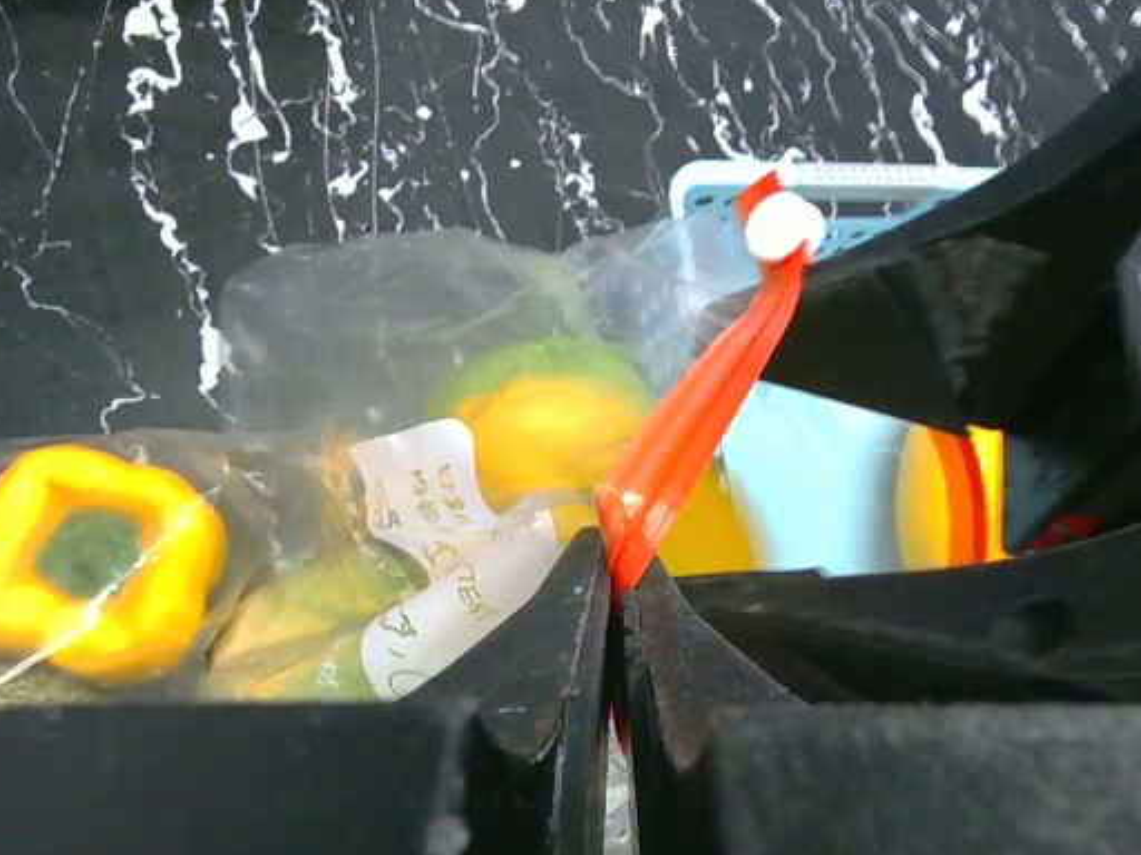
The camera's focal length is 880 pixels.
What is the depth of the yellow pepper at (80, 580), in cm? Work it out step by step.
True span ≈ 6.3 cm
Edge pixels: (56, 667), (116, 459)
Span in pixels = sqrt((116 - 56)^2 + (667 - 459)^2) = 216 px
Depth = focal length * true span / span in pixels = 880 * 6.3 / 216 = 25.7 cm
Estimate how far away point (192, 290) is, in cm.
35.8
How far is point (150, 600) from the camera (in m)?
0.260
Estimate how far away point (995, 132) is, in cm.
55.9
